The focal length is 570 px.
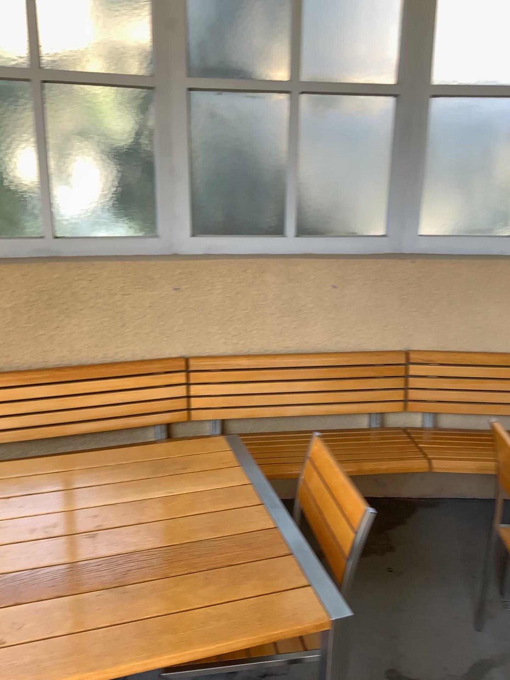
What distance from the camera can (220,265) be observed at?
8.59ft

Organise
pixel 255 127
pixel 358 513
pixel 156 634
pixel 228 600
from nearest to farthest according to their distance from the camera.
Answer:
pixel 156 634
pixel 228 600
pixel 358 513
pixel 255 127

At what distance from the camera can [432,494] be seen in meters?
2.96

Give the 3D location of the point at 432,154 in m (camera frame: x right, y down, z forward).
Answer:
(0.87, -0.87, 2.76)

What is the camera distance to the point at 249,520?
1.50 metres

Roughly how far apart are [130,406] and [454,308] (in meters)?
1.63

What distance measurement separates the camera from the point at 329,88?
104 inches

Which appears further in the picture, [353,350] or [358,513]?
[353,350]

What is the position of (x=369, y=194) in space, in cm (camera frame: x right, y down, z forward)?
(57, -69, 280)

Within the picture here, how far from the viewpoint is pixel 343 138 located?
271 centimetres

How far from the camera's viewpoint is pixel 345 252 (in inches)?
106

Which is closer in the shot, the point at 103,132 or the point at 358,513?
the point at 358,513

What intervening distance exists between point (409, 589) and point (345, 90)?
2.21 meters

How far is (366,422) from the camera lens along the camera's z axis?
9.29ft

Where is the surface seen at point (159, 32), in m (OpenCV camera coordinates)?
(-0.41, -1.31, 2.46)

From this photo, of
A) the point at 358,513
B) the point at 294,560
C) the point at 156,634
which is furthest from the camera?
the point at 358,513

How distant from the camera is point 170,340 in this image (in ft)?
8.74

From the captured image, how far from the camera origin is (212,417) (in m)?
2.69

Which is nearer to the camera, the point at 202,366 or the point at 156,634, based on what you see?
the point at 156,634

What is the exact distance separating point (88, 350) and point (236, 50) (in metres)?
1.52

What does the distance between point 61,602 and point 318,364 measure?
175 cm

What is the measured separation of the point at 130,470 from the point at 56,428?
0.90m

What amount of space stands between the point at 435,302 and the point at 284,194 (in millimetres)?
912
